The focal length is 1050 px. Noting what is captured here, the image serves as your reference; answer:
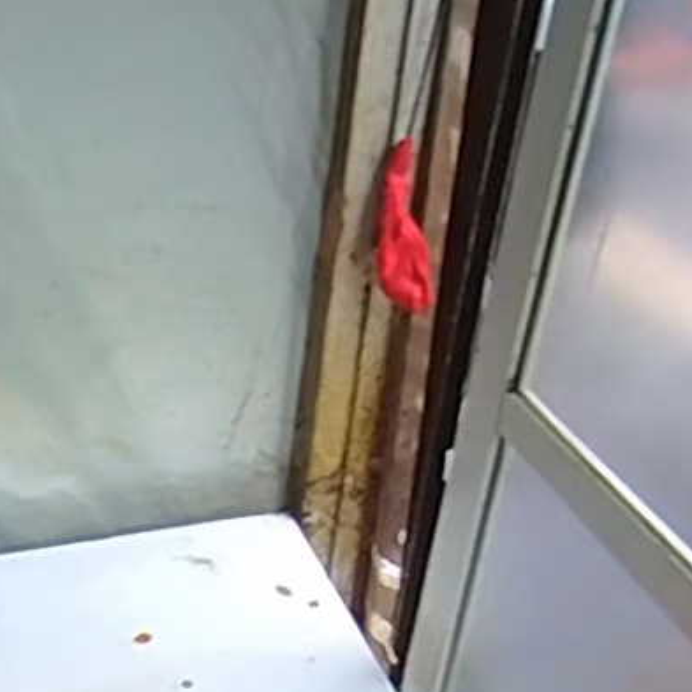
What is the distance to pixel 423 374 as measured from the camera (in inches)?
46.18

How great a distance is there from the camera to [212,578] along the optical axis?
112.9 centimetres

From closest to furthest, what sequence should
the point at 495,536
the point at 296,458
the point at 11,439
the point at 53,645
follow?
1. the point at 495,536
2. the point at 53,645
3. the point at 11,439
4. the point at 296,458

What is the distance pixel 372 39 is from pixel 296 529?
0.554 metres

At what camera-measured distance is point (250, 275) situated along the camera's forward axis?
113.6 centimetres

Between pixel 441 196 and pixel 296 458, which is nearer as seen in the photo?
pixel 441 196

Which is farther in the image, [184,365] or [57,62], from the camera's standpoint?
[184,365]

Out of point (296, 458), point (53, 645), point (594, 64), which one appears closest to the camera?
point (594, 64)

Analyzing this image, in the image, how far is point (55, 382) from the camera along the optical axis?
1.113 m

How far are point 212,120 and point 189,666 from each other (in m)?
0.532

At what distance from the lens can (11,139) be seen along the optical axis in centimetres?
97.1

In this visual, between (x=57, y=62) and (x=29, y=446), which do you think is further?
(x=29, y=446)

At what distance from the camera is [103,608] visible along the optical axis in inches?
42.23

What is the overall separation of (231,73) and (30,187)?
22.3 centimetres

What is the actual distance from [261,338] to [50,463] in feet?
0.889

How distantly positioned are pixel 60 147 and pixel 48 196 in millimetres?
50

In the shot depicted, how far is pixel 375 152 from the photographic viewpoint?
1.064 meters

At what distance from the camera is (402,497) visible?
126.0cm

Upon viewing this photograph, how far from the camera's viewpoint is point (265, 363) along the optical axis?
3.980 ft

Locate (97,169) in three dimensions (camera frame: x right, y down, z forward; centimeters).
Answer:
(-24.0, -17.0, 101.6)

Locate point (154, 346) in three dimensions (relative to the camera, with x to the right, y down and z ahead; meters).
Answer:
(-0.208, 0.000, 1.139)

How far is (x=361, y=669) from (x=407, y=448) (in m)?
0.291

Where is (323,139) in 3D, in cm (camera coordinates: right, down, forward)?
(-2.4, -21.7, 110.8)
